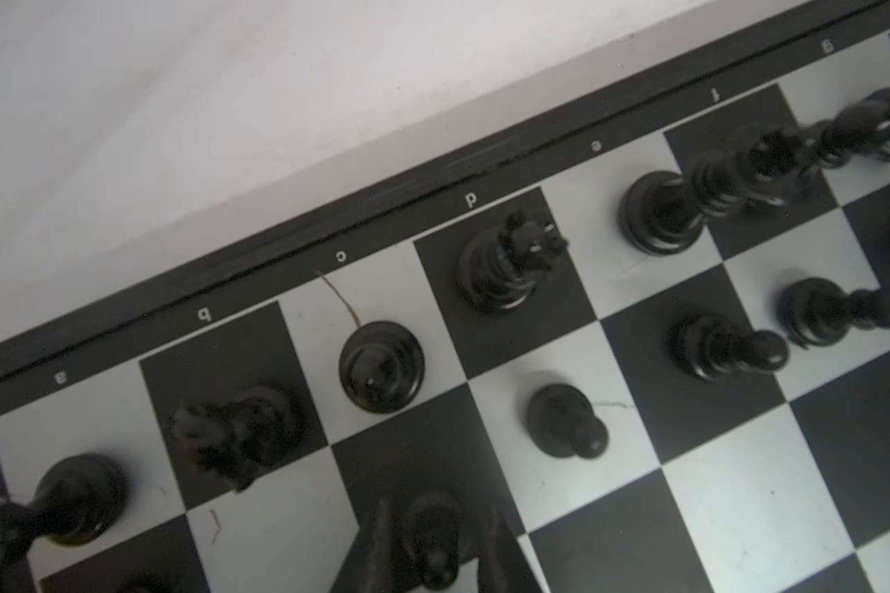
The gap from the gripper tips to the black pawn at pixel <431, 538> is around 0.3 in.
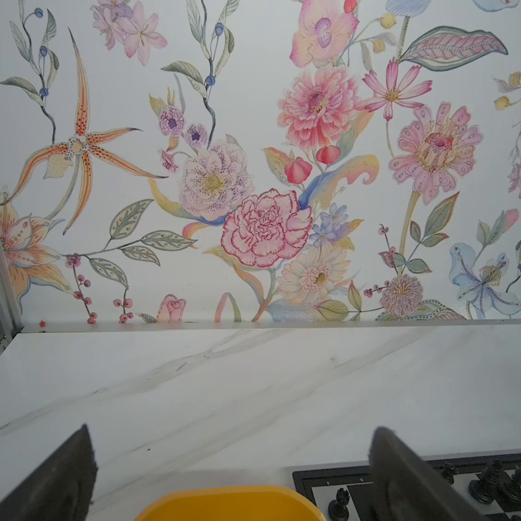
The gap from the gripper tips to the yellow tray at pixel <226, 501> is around 8.1 in.
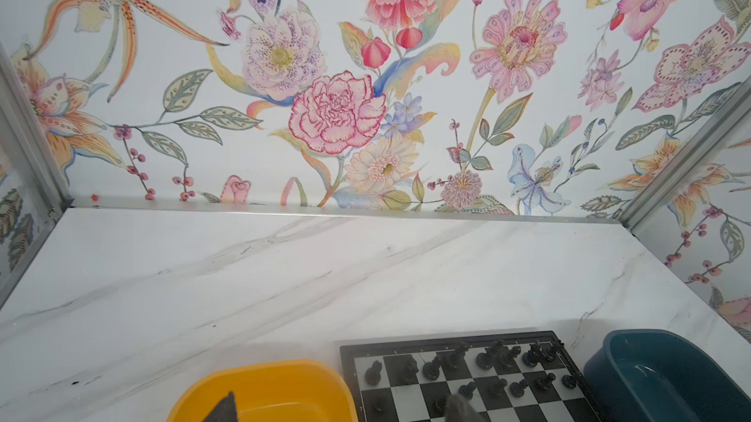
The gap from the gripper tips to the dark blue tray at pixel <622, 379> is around 17.4 in.
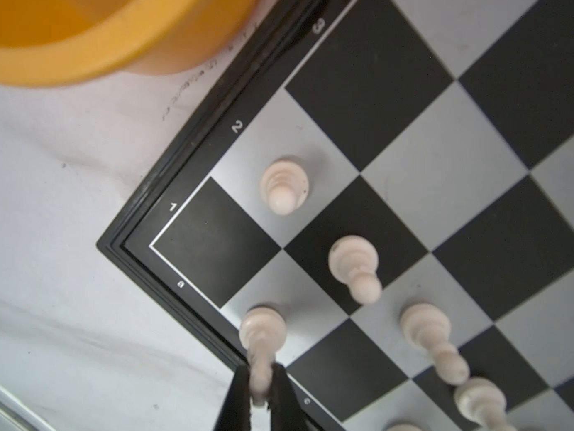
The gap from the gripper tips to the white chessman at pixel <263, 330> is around 0.6 in.
